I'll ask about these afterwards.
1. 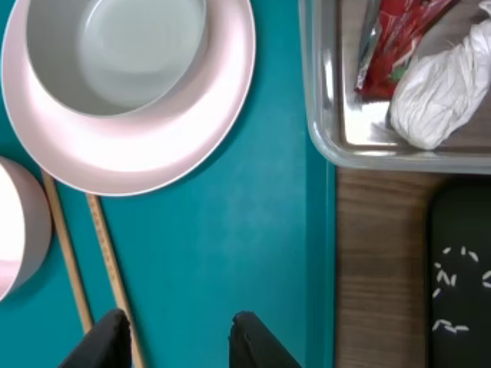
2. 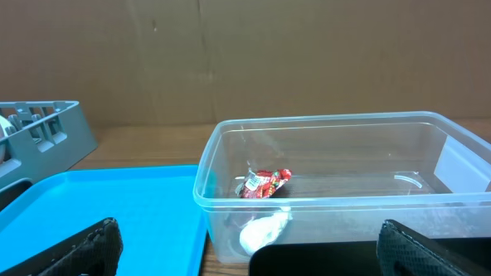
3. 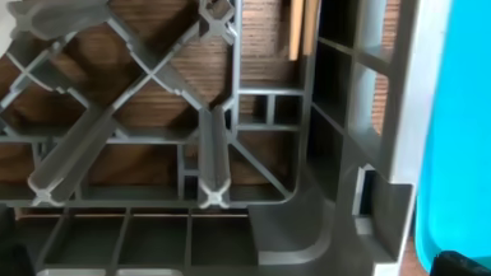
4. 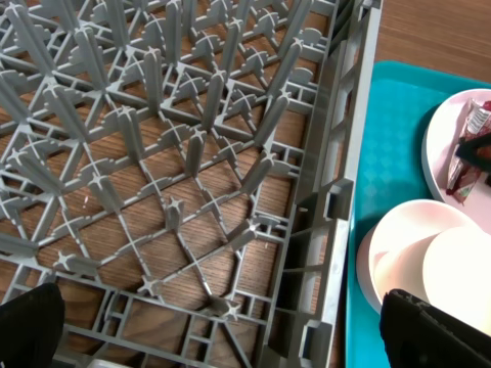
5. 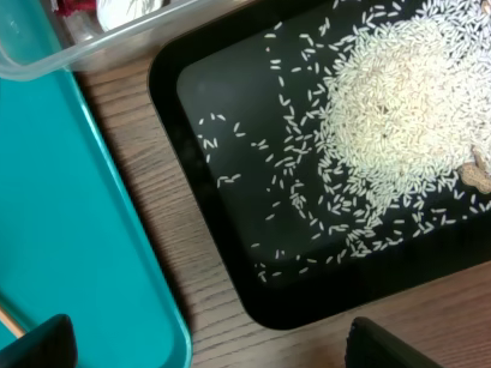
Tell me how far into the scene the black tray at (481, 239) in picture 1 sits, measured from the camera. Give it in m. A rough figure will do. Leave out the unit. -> 0.28
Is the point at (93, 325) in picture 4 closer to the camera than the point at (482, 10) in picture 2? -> yes
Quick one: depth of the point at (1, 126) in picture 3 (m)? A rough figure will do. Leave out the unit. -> 0.19
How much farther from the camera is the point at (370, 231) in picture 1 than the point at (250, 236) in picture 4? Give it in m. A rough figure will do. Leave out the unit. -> 0.07
